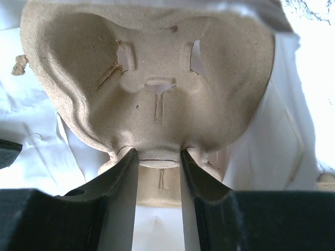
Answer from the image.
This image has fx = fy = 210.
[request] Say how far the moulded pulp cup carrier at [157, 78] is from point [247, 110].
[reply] Point [247, 110] lies at a distance from the moulded pulp cup carrier at [157, 78] of about 67mm.
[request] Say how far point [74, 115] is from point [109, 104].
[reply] Point [109, 104] lies at a distance from point [74, 115] of about 27mm.
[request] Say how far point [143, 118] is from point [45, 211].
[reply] Point [45, 211] lies at a distance from point [143, 118] of about 122mm.
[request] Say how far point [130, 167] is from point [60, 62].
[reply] Point [60, 62] lies at a distance from point [130, 167] of about 65mm.
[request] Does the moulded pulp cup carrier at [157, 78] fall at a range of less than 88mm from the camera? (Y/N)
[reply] N
